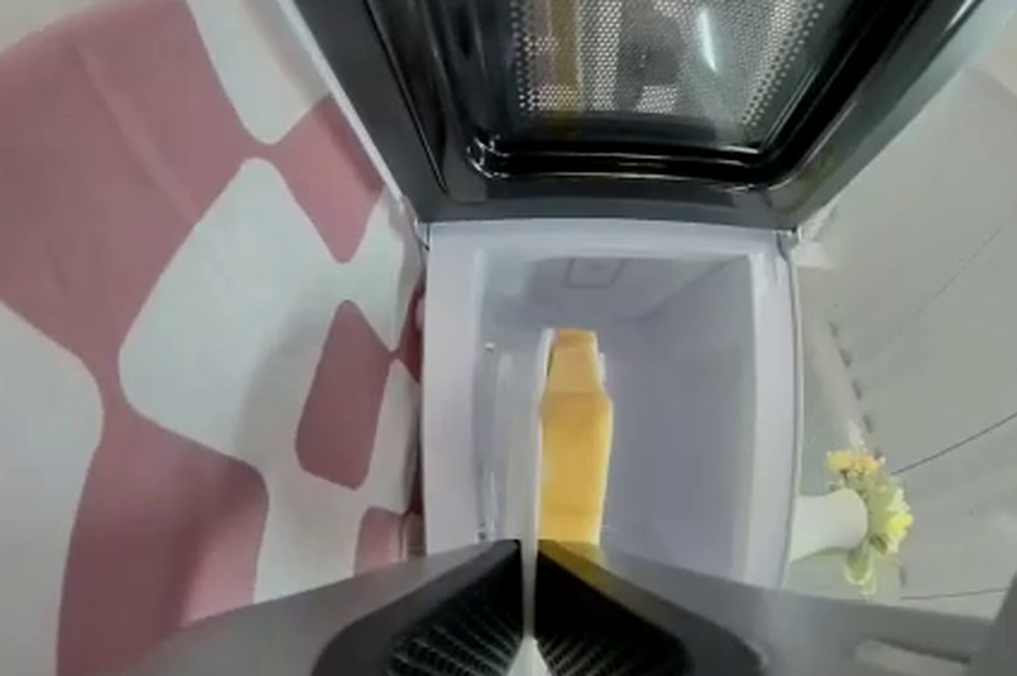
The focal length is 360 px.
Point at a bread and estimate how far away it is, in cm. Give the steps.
Pixel: (572, 447)
Opposite edges: (540, 436), (609, 438)
Span in the image = √((609 - 540)² + (438 - 436)²) = 69 px
True span ≈ 2.2 cm
Distance from the camera = focal length · true span / span in the image = 360 · 2.2 / 69 = 11.5 cm
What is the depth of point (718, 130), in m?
0.14
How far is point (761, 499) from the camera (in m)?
0.20
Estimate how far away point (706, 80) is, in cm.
11.9
